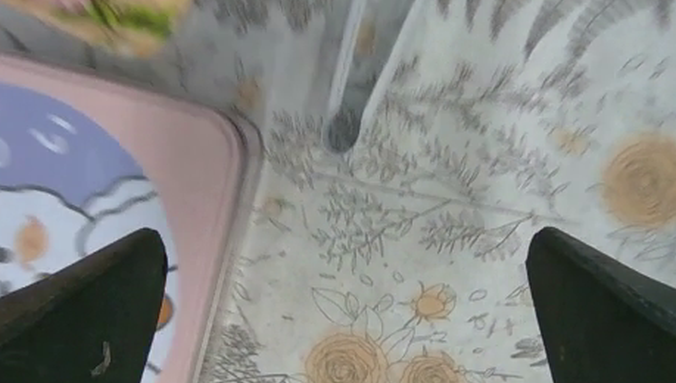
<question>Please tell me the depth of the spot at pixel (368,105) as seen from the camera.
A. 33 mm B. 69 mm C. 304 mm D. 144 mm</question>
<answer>C.</answer>
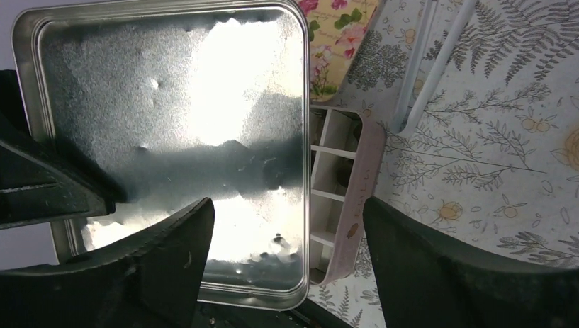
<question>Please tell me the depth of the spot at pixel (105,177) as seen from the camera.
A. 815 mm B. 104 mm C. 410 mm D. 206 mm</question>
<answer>D.</answer>
